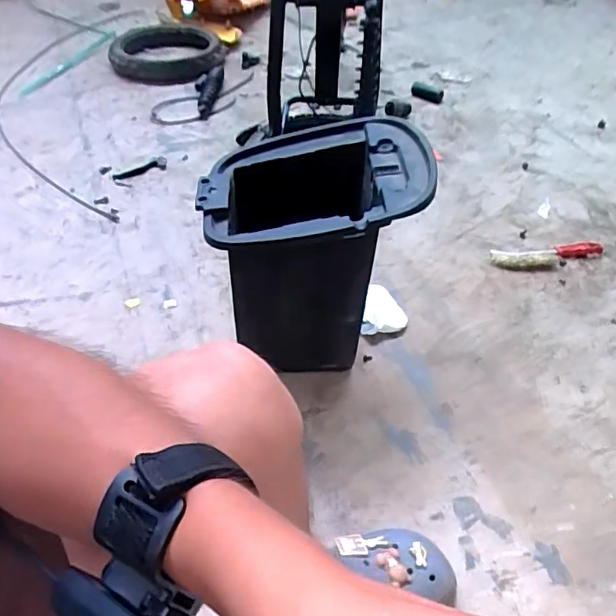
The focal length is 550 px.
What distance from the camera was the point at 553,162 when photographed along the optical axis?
133.9cm

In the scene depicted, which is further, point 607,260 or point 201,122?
point 201,122

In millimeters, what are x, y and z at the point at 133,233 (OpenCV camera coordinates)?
(-340, -145, 1078)

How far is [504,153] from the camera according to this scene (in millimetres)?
1379

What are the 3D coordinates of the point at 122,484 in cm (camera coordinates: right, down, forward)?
(-7.7, 7.3, 22.8)

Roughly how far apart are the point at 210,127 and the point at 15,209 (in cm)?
45.4

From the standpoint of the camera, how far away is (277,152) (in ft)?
2.538

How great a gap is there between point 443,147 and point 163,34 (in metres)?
0.747

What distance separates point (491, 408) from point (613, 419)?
7.21 inches

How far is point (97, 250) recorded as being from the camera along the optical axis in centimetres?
104.7

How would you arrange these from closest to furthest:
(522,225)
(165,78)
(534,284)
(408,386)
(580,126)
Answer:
(408,386) < (534,284) < (522,225) < (165,78) < (580,126)

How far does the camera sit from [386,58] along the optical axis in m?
1.578

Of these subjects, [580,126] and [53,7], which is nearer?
[580,126]

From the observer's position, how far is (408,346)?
92.8 cm

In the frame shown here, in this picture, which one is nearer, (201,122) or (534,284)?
(534,284)

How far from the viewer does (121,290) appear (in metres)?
1.003

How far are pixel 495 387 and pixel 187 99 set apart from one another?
98.6 cm

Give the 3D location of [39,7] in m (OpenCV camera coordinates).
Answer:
(-0.816, -0.913, 1.676)

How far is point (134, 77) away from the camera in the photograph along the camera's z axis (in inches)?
55.02

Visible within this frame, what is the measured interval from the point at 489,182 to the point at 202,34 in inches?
30.96

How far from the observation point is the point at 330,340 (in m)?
0.816

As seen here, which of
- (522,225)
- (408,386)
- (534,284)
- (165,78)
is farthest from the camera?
(165,78)

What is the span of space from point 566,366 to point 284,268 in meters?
0.527
